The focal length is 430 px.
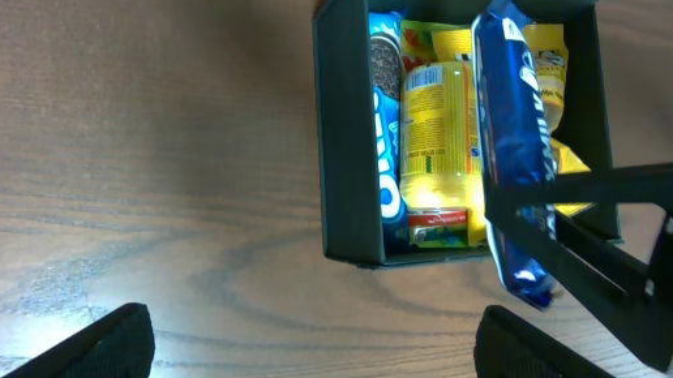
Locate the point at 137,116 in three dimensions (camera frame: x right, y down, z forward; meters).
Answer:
(-0.130, -0.047, 0.268)

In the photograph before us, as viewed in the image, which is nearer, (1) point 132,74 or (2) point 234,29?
(1) point 132,74

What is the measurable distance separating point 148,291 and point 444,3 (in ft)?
0.92

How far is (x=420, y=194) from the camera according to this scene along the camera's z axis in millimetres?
273

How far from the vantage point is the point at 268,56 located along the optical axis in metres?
0.30

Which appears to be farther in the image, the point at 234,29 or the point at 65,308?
the point at 234,29

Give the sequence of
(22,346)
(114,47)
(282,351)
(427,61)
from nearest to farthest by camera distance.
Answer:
(22,346)
(114,47)
(282,351)
(427,61)

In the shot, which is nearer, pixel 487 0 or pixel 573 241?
pixel 573 241

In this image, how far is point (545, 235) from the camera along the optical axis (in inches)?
6.66

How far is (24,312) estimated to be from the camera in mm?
237

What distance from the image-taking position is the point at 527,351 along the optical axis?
3.01 inches

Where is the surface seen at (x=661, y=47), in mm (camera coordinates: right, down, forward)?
(356, -155, 477)

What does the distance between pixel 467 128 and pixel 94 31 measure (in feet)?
0.81

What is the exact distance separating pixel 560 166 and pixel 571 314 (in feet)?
0.52

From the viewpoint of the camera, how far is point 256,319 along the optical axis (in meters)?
0.29

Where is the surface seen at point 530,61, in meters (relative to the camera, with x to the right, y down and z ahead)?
(0.090, -0.059, 0.200)

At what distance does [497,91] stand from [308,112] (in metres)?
0.15

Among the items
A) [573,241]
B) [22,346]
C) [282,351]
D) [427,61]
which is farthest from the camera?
[427,61]

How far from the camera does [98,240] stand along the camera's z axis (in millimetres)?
254

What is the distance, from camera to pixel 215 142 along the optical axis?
286 millimetres

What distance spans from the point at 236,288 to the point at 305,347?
0.214 feet

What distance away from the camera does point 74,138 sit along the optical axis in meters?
0.25

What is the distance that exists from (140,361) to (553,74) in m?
0.33
